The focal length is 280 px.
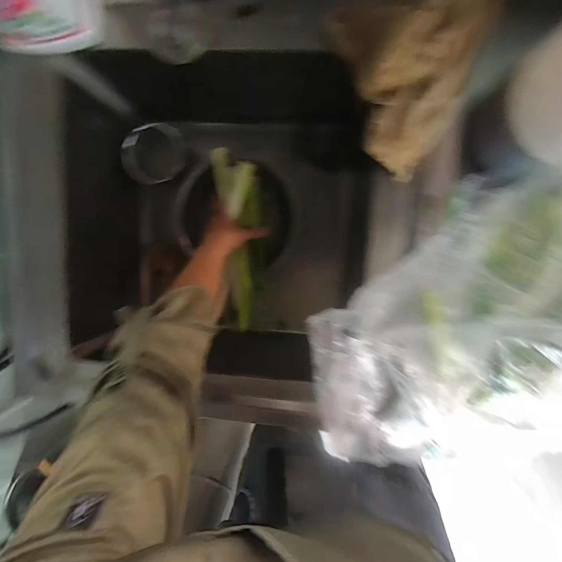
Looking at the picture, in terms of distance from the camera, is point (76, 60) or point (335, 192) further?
point (335, 192)

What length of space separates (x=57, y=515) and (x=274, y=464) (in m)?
0.414

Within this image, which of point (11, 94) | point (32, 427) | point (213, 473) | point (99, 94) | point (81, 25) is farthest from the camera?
point (213, 473)

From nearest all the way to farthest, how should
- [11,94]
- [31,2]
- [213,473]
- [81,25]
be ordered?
[31,2]
[81,25]
[11,94]
[213,473]

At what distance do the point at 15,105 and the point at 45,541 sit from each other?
0.557 m

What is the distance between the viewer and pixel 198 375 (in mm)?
348

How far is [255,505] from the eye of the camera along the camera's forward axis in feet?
1.500

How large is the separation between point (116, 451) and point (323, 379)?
22.6cm

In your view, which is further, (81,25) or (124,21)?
(124,21)

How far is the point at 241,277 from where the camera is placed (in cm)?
56.7

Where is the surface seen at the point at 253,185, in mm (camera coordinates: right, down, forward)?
(-56, -192, 565)

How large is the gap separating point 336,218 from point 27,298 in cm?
60.5

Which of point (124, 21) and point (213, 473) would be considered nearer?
point (124, 21)

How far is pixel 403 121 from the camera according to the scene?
36.8 cm

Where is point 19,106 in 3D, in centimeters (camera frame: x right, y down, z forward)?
(-39.9, -26.7, 42.7)

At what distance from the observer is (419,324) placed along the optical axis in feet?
1.324

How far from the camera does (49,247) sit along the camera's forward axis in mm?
499

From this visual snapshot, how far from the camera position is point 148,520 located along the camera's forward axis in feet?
0.645

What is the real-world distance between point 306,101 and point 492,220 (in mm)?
376

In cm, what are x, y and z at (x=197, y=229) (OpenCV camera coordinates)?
(-18.0, -11.2, 60.6)

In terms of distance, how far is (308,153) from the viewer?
1.896ft

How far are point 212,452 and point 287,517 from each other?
21.41 inches

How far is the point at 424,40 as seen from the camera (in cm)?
33.8
